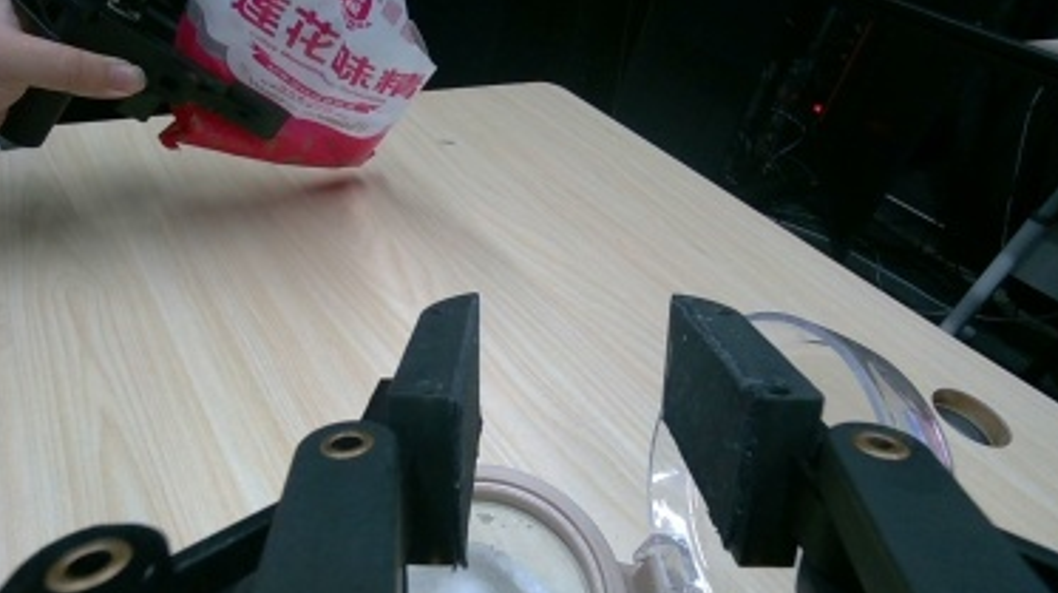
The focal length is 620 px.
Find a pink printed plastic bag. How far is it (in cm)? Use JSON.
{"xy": [299, 29], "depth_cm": 33.8}
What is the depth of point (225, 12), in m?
0.33
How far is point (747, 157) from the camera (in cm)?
189.8
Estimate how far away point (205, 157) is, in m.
0.48
